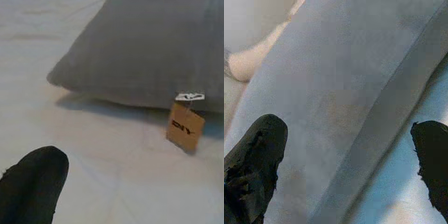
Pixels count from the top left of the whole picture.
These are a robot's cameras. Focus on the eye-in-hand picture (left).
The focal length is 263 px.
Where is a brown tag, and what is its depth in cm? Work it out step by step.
Pixel: (185, 126)
Edges: (168, 121), (201, 131)
Span in the image = √((201 - 168)² + (131 - 121)²) = 34 px
Actual span ≈ 3.8 cm
Depth = focal length × actual span / span in the image = 263 × 3.8 / 34 = 29.4 cm
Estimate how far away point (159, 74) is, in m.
0.271
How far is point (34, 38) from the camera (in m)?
0.503
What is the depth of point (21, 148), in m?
0.318
